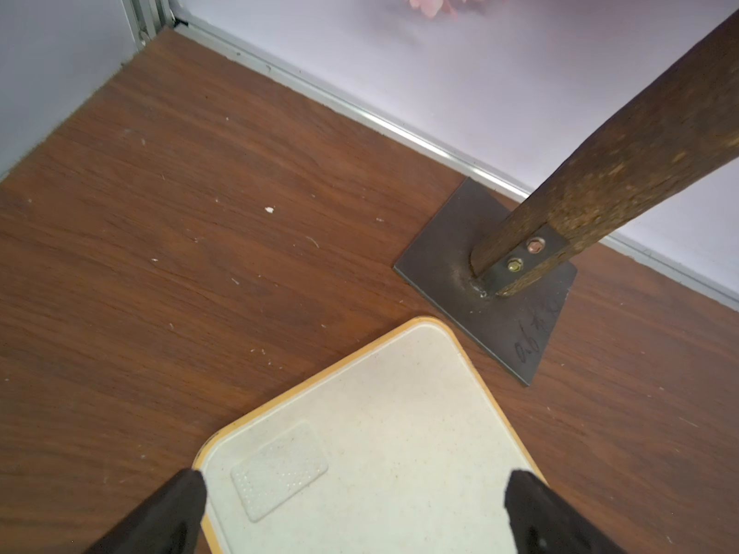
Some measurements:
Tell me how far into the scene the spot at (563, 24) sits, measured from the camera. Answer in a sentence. The spot at (563, 24) is at a depth of 10.0 in.
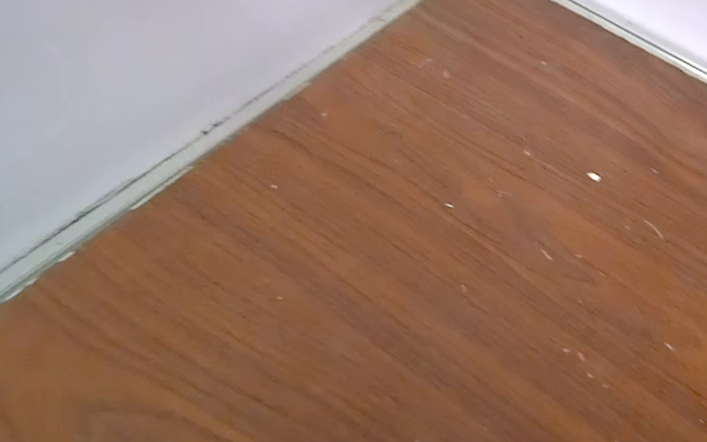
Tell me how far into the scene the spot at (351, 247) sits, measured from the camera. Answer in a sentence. The spot at (351, 247) is at a depth of 11.3 in.
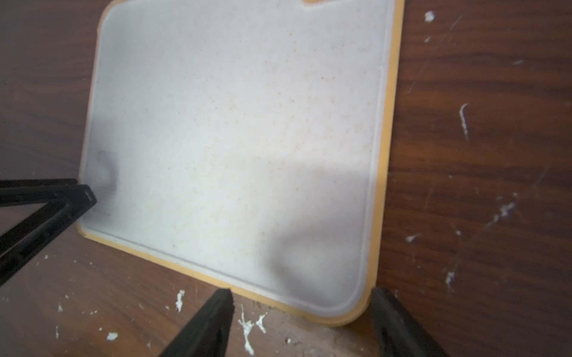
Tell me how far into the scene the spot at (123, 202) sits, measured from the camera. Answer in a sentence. The spot at (123, 202) is at a depth of 6.7 in.
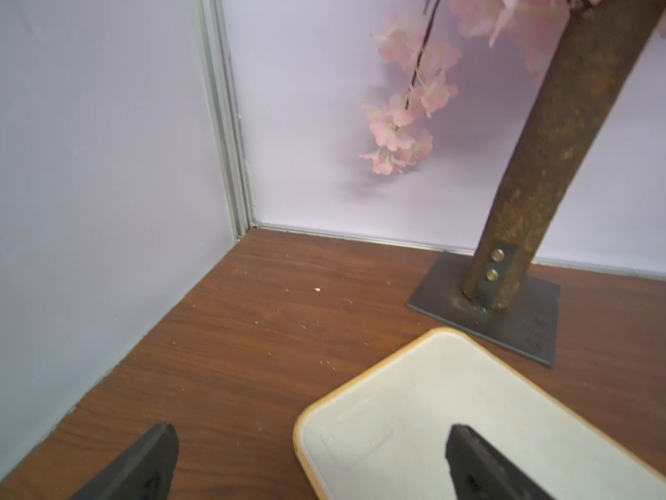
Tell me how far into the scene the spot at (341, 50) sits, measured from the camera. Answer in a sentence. The spot at (341, 50) is at a depth of 15.0 in.
